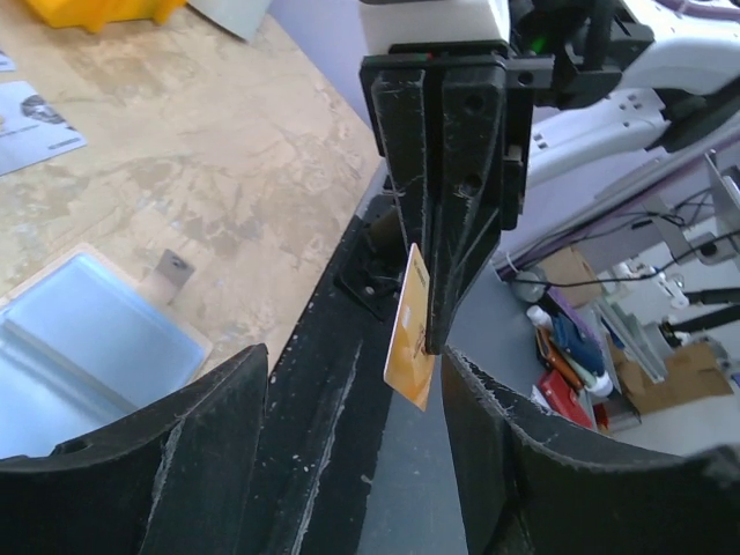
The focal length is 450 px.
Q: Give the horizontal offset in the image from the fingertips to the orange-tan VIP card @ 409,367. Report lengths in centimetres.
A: 2 to the right
